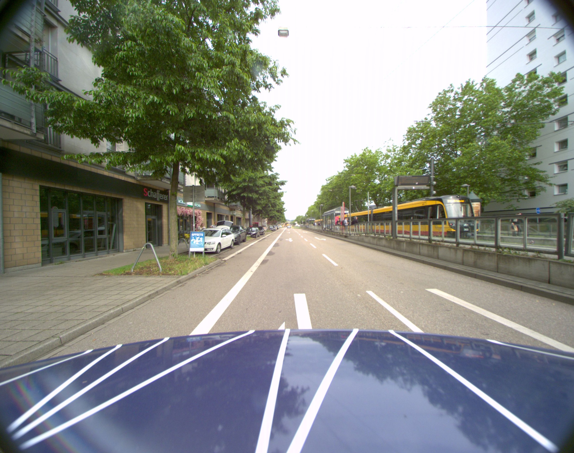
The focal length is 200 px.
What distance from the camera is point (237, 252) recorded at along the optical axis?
517 inches

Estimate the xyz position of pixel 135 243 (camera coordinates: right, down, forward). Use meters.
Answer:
(-8.91, 0.89, 11.81)

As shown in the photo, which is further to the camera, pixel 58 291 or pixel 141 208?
pixel 141 208

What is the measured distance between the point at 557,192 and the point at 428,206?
85.0 feet

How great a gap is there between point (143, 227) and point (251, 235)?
1390 cm

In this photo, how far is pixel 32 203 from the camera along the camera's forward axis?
7.08 meters

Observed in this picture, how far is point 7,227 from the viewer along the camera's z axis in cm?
643

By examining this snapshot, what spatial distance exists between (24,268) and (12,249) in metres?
0.72

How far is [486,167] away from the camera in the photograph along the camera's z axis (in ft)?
78.3

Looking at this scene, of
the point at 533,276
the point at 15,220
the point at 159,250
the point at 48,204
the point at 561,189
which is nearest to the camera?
the point at 533,276

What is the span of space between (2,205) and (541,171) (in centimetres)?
4677

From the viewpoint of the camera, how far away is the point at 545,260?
13.7 feet

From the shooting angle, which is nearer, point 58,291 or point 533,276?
point 533,276

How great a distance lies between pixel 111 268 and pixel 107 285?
2800mm

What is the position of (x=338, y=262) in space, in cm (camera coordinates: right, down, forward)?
(220, 146, 885)

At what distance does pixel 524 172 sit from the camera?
25.4 meters

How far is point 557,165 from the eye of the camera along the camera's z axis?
2599 cm

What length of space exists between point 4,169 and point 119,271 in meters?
4.51

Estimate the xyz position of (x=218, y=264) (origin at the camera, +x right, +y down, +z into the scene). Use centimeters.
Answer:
(-312, 159, 900)

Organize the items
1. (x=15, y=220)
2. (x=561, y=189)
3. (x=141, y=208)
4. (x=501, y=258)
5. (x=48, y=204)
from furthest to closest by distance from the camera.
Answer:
(x=561, y=189), (x=141, y=208), (x=48, y=204), (x=15, y=220), (x=501, y=258)

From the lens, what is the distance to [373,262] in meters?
8.34

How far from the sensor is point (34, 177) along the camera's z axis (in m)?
7.00

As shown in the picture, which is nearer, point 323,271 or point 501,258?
point 501,258
